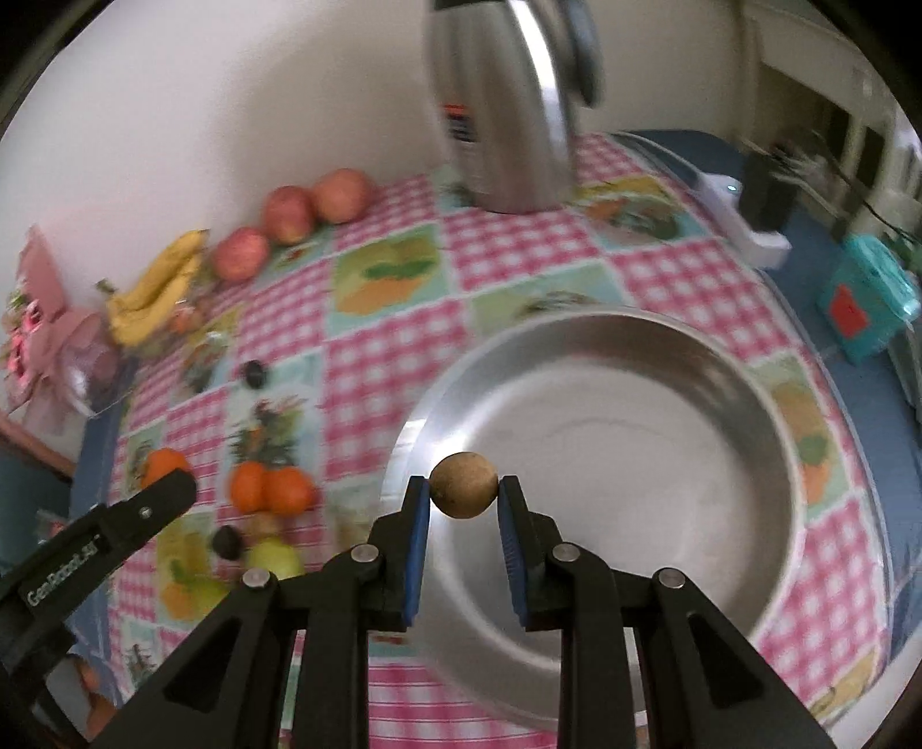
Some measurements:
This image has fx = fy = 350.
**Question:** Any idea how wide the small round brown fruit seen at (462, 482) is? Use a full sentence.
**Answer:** The small round brown fruit seen at (462, 482) is roughly 2.4 cm across.

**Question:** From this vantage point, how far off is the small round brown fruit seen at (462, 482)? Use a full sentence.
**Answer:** The small round brown fruit seen at (462, 482) appears at a camera distance of 11.9 cm.

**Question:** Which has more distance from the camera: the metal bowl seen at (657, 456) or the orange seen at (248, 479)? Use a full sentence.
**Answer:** Of the orange seen at (248, 479) and the metal bowl seen at (657, 456), the more distant from the viewpoint is the orange.

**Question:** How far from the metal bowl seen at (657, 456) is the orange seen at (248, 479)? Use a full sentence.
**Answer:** The metal bowl seen at (657, 456) lies at a distance from the orange seen at (248, 479) of about 26.7 cm.

